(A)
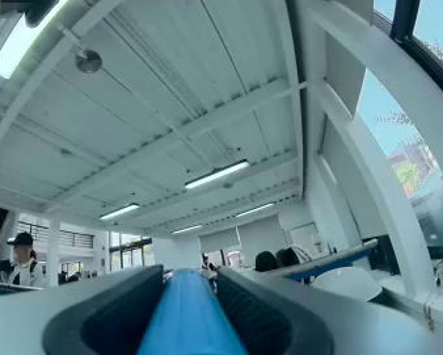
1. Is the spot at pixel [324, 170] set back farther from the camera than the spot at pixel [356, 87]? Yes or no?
Yes
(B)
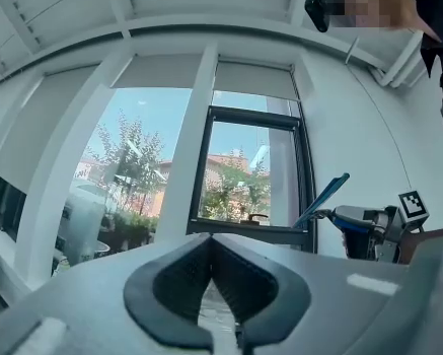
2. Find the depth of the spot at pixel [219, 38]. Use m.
1.06 m
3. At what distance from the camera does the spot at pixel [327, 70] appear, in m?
1.01 m
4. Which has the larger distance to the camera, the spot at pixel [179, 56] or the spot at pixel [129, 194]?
The spot at pixel [179, 56]
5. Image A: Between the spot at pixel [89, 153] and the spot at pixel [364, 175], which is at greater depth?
The spot at pixel [89, 153]
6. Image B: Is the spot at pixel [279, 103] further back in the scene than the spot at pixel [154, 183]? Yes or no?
Yes
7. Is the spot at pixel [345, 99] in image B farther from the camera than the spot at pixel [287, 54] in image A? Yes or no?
No
